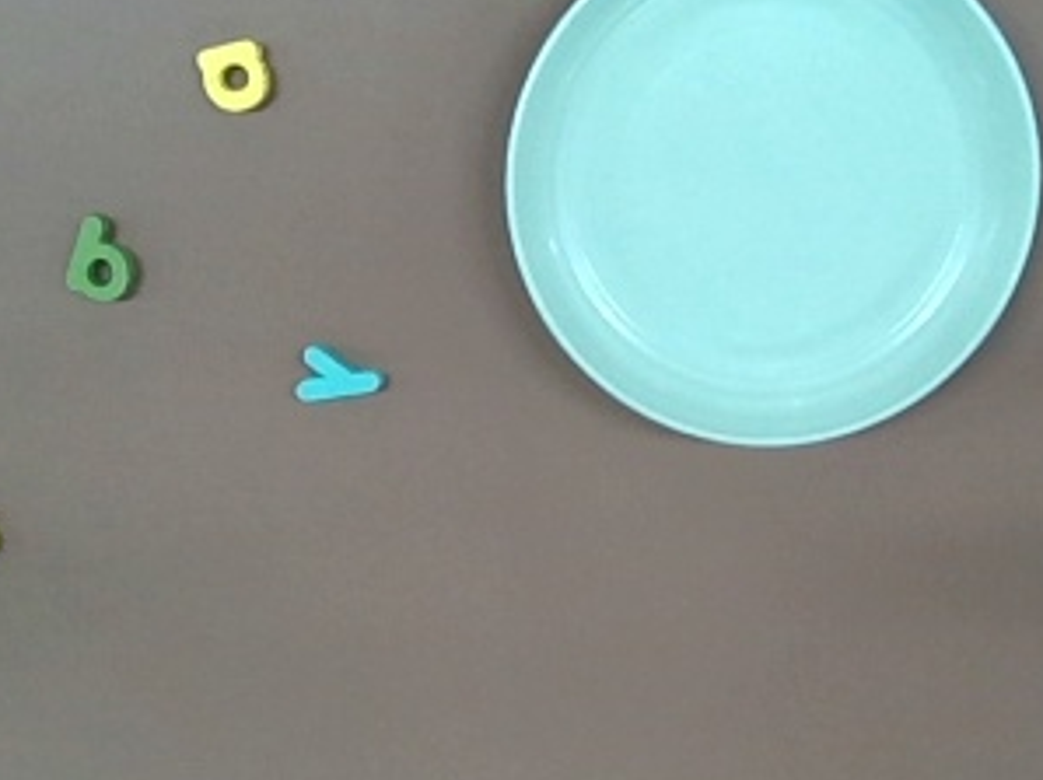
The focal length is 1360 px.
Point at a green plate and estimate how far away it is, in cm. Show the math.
Pixel: (775, 176)
Edge pixels: (505, 178), (1041, 178)
Size in pixels = 1041 − 505 = 536 px
Actual size ≈ 20.0 cm
Distance from the camera = focal length × actual size / size in pixels = 1360 × 20.0 / 536 = 50.7 cm
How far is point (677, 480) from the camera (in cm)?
56.7
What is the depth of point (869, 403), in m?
0.536
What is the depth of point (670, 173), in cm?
52.6
